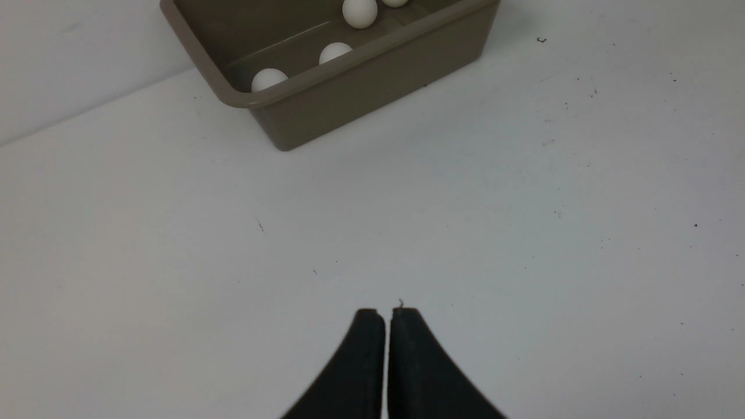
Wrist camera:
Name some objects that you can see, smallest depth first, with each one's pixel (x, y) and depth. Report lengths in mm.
brown plastic bin: [339, 73]; 439 mm
white egg: [266, 78]; 503 mm
white egg: [334, 50]; 519 mm

